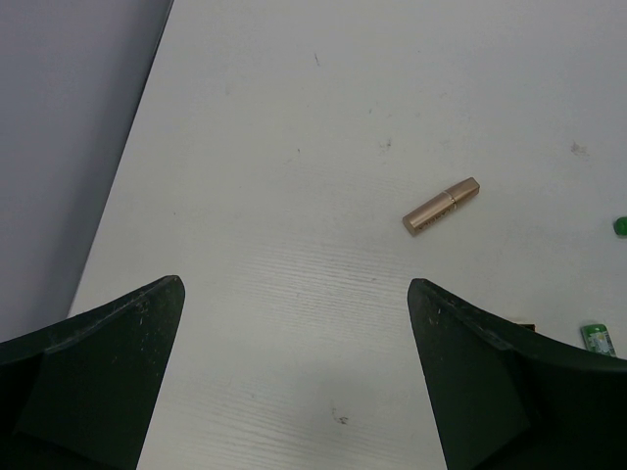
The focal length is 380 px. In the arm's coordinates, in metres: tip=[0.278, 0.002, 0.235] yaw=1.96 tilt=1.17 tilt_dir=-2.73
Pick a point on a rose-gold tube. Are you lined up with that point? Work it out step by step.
Rose-gold tube: at (440, 206)
Spot straight below the gripper: (316, 326)
Gap right in the image ≈ 0.119 m
Gap up in the image ≈ 0.110 m
Image right, in the arm's axes = (cos(yaw), sin(yaw)) = (cos(1.96), sin(1.96)) = (-0.379, 0.925)
Image up, in the arm's axes = (-sin(yaw), cos(yaw)) = (-0.925, -0.379)
Move = gap right × image right + gap up × image up = 0.119 × (-0.379, 0.925) + 0.110 × (-0.925, -0.379) = (-0.147, 0.068) m
Goal = tip + move = (0.278, 0.002) + (-0.147, 0.068) = (0.131, 0.070) m
Distance to move = √((-0.147)² + 0.068²) = 0.162 m
Lined up (within 0.02 m)? 0.162 ≥ 0.02, so no
